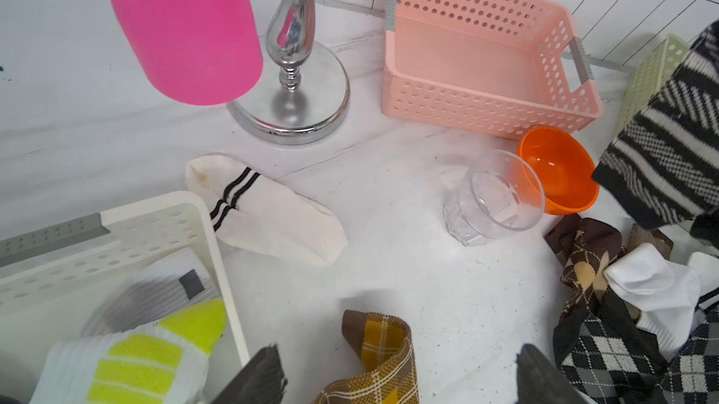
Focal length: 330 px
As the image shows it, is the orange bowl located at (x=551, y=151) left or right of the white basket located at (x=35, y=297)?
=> right
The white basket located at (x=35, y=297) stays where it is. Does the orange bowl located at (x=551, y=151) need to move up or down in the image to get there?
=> down
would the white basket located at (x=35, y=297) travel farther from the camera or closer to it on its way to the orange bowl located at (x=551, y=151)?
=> farther
